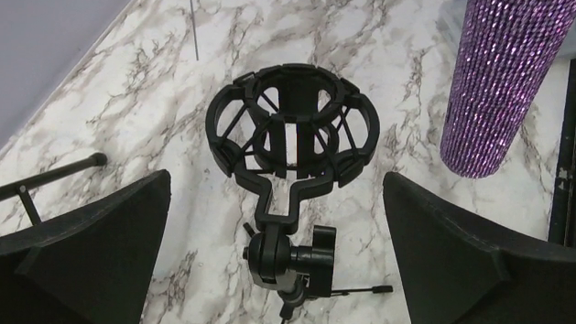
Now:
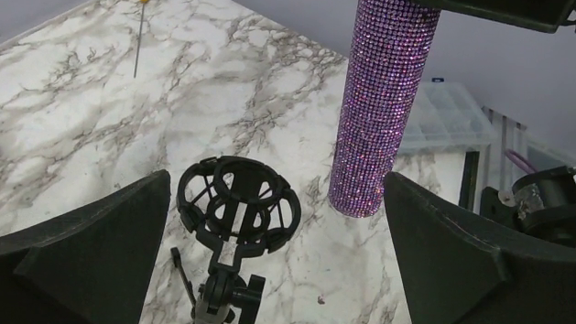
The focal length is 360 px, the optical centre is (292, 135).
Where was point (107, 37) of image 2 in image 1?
[164, 24]
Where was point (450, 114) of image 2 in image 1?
hidden
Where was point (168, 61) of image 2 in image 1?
[224, 34]
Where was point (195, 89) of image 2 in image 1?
[255, 57]
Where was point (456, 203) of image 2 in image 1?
[559, 126]
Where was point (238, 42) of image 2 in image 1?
out of view
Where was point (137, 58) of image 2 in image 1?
[196, 39]
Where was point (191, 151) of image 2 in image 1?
hidden
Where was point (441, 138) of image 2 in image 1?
hidden
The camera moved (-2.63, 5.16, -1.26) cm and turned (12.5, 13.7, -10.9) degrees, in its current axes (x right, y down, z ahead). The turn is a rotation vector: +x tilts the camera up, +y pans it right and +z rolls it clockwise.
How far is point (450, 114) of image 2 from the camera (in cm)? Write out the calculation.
In image 1: hidden, so can't triangulate
Estimated depth ≈ 61.9 cm
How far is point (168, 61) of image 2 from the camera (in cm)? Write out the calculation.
In image 1: (224, 34)
Lens distortion: small
With the camera's turn undone = (224, 34) rotated by (-12.5, -13.7, 10.9) degrees = (148, 91)
Parallax in y = 91 - 61 = 30 px
Pixels from centre = 91 - 135 = -44 px
Depth = (focal length × move down - pixels from centre × move ahead) / parallax = (360 × 5.16 - (-44) × (-1.26)) / 30 = (1857.6 - 55.44) / 30 = 1802.16 / 30 = 60.1 cm
